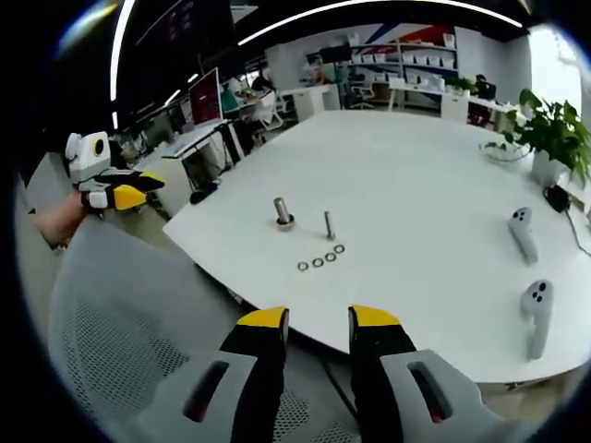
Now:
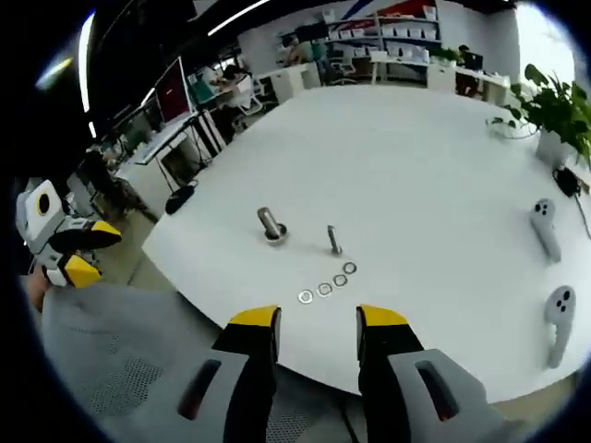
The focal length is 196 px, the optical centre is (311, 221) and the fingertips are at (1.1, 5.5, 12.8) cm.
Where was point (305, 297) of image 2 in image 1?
[302, 268]
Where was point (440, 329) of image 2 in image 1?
[416, 313]
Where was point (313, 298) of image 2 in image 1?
[308, 269]
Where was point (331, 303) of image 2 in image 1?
[323, 274]
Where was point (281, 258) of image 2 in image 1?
[286, 241]
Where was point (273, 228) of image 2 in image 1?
[284, 215]
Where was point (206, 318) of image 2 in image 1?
[220, 285]
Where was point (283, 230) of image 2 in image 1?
[291, 219]
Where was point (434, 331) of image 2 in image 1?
[413, 314]
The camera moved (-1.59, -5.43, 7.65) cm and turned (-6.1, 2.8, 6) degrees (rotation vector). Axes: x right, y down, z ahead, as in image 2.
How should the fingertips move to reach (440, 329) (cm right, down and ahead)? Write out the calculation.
Same point in image 1: (416, 313)
Lens distortion: too large to triangulate
Depth: about 17.0 cm
Right of the camera: about 15.4 cm
Down from the camera: about 12.9 cm
Offset = (right, down, depth) - fingertips = (15.4, 12.9, 17.0) - (1.1, 5.5, 12.8) = (14.3, 7.4, 4.2) cm
Would the fingertips close on that exact spot? no
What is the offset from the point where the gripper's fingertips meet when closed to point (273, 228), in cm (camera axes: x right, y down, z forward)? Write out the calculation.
Same point in image 1: (284, 215)
Lens distortion: small
Corrected for the turn = (284, 215) rotated by (6.1, -2.8, -6) degrees = (272, 197)
Shift in y = 197 - 228 = -31 px
Pixels from centre = 197 - 221 = -24 px
Depth = (focal length * move down - pixels from centre * move ahead) / shift = (196 * (-5.43) - (-24) * 7.65) / (-31) = (-1064.28 - (-183.6)) / (-31) = -880.68 / (-31) = 28.4 cm
Right of the camera = (x - centre x) * depth / focal length = (273 - 311) * 28.4 / 196 = -5.5 cm
Down from the camera = (y - centre y) * depth / focal length = (228 - 221) * 28.4 / 196 = 1.0 cm
Offset = (right, down, depth) - fingertips = (-5.5, 1.0, 28.4) - (1.1, 5.5, 12.8) = (-6.6, -4.5, 15.6) cm
Would the fingertips close on that exact spot? no
